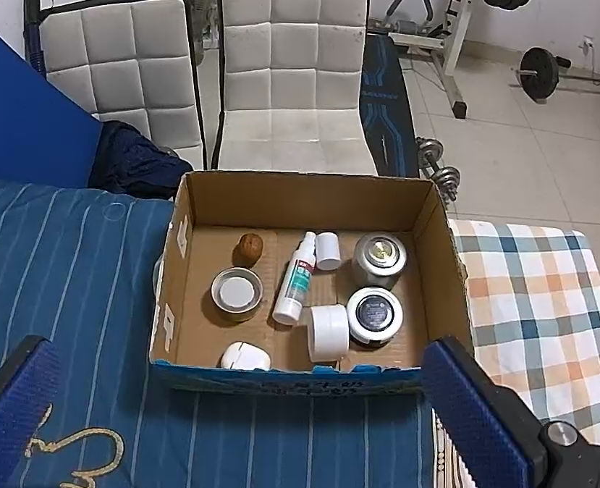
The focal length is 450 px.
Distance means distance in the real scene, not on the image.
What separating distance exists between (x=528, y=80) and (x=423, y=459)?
92.51 inches

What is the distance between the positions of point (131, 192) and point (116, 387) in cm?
59.3

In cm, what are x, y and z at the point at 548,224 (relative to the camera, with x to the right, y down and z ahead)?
(105.1, -5.9, 166.5)

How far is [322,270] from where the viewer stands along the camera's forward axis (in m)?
0.607

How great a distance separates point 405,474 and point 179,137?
0.958m

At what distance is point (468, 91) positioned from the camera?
2.130 metres

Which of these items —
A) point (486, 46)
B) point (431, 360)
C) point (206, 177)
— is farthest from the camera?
point (486, 46)

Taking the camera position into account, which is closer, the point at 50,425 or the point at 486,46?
the point at 50,425

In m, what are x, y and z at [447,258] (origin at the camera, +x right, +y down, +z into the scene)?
(0.183, 0.019, 0.529)

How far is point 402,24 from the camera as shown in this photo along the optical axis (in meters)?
2.097

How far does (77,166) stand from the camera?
0.903m

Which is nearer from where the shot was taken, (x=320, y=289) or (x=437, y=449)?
(x=437, y=449)

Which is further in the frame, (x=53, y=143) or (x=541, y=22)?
(x=541, y=22)

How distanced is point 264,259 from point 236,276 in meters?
0.061

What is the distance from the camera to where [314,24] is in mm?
1065

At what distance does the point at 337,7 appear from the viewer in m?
1.033

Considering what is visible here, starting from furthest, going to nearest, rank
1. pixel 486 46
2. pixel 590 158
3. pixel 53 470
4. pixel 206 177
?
pixel 486 46 → pixel 590 158 → pixel 206 177 → pixel 53 470

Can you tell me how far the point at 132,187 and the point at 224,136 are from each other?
31.4 centimetres

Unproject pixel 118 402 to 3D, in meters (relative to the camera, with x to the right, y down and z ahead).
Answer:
(-0.210, 0.194, 0.477)

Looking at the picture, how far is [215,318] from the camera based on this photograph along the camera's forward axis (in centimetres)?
55.1

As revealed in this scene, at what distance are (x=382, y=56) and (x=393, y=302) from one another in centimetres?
159.9

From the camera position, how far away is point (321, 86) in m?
1.205

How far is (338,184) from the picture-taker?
573mm
